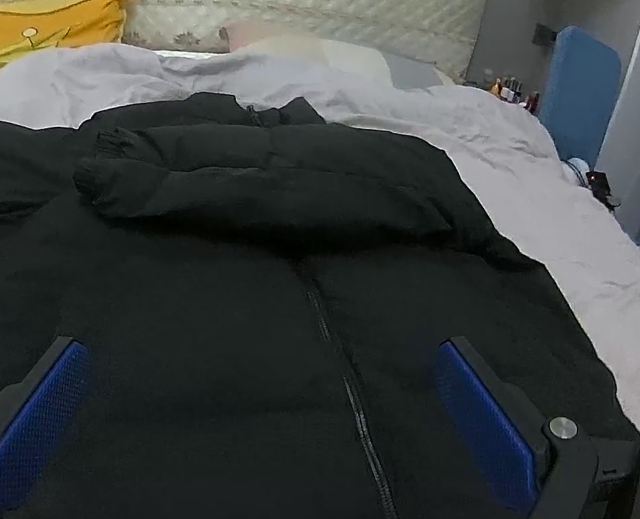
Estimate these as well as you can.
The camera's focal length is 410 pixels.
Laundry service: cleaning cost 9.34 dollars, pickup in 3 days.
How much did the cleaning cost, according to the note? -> The cleaning cost 9.34 dollars.
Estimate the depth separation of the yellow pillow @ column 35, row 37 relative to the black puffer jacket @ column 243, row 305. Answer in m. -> 0.446
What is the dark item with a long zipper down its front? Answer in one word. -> Jacket
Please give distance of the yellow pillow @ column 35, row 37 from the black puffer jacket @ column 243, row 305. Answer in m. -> 0.994
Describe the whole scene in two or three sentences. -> A black jacket with a front zipper is spread out on a bed with white bedding, with a sleeve folded across it. The blue pads of a gripper show at the lower left and right. A yellow pillow, a quilted pale headboard and a blue panel-like object can be seen in the background.
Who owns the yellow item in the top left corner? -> Can't tell from the photo.
